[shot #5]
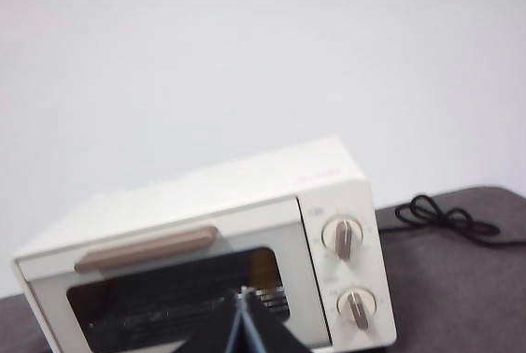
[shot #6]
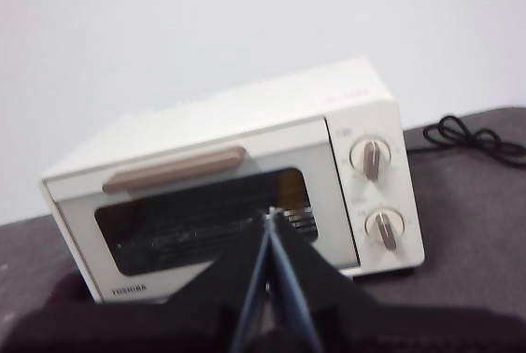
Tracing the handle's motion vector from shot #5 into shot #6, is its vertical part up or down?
Up.
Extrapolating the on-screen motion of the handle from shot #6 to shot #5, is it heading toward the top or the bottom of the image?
The bottom.
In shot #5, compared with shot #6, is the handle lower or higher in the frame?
Lower.
